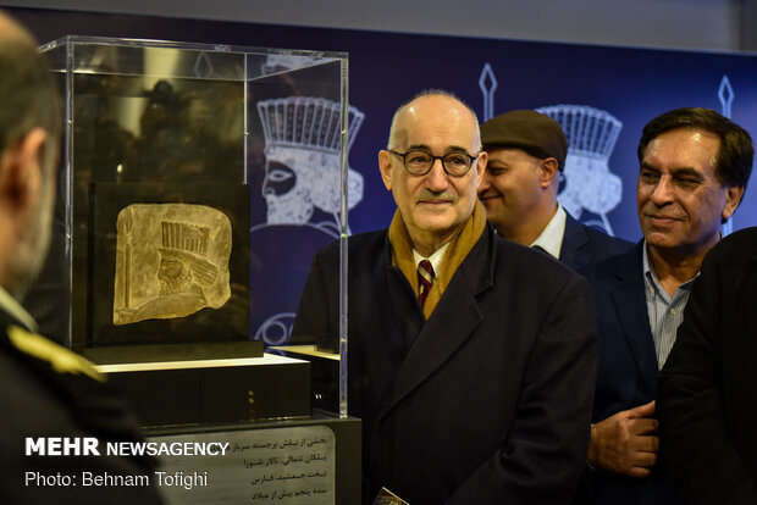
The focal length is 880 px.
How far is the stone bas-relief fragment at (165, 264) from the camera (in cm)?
155.5
